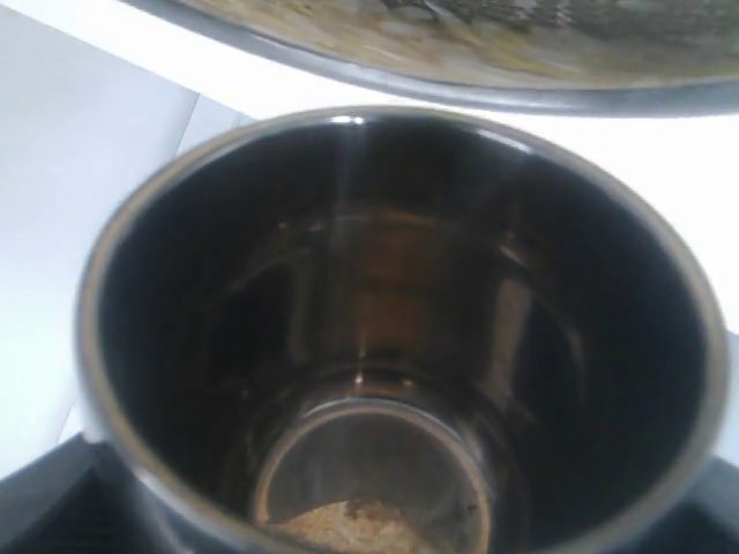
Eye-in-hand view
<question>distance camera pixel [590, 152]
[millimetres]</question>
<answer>approximately 280 millimetres</answer>
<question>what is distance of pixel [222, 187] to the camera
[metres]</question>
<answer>approximately 0.097 metres</answer>
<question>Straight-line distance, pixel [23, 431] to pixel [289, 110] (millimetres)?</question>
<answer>approximately 652 millimetres</answer>
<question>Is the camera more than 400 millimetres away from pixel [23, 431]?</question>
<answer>yes</answer>
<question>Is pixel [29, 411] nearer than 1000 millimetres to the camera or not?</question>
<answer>yes</answer>
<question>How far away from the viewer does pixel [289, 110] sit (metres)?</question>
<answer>approximately 0.376 metres</answer>
